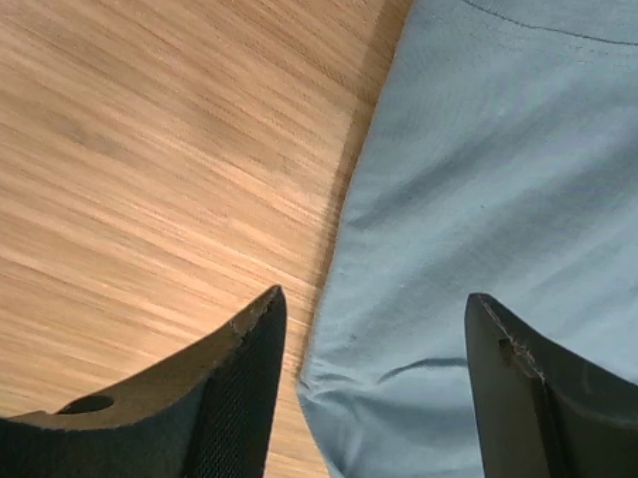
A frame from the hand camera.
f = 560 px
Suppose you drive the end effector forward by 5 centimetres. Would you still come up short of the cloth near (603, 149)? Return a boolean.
True

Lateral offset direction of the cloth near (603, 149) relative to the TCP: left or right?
Right, judging by the image.

